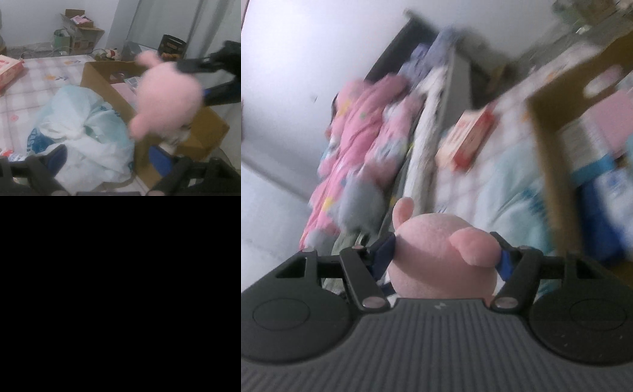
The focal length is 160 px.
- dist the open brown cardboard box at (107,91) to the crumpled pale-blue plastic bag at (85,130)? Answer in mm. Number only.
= 126
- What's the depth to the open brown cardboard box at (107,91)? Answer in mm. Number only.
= 370
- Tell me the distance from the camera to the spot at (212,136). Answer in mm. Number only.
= 443
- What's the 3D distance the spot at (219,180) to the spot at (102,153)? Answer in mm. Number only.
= 204
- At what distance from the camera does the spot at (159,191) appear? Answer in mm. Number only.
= 62
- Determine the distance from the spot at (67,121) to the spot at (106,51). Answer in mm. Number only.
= 1556
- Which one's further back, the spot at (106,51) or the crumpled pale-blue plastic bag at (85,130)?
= spot at (106,51)
